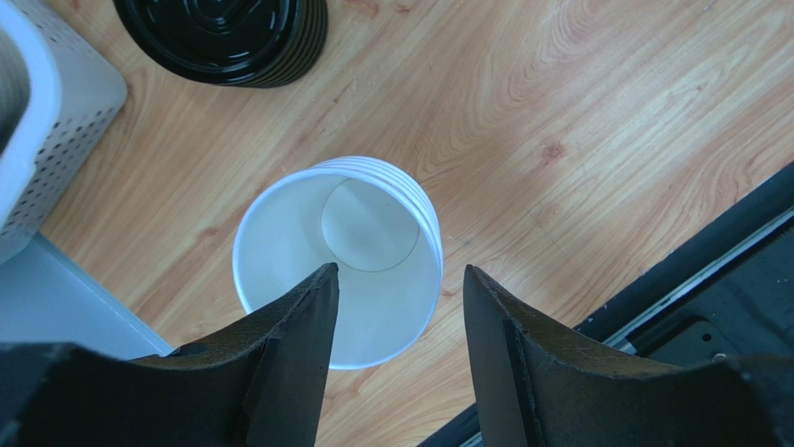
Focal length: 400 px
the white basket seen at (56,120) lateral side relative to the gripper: Left
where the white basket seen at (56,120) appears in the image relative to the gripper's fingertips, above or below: Above
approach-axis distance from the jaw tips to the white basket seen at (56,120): 0.096 metres
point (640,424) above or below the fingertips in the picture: Below
